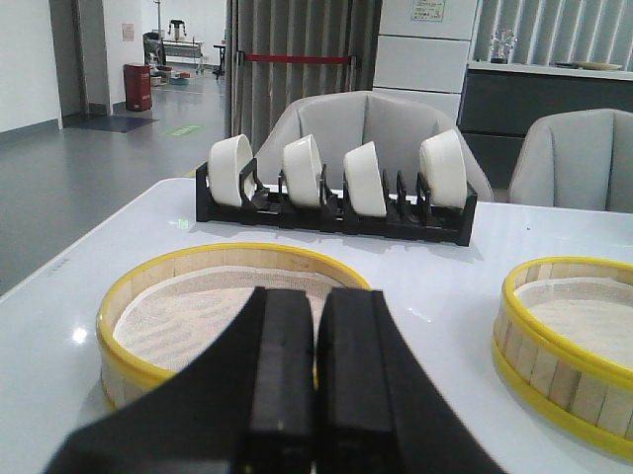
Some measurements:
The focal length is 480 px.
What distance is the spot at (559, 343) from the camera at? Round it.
14 inches

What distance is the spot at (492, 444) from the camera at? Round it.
14 inches

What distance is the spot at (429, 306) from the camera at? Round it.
21 inches

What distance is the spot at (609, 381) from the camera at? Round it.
13 inches

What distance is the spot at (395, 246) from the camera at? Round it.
27 inches

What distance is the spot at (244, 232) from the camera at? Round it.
27 inches

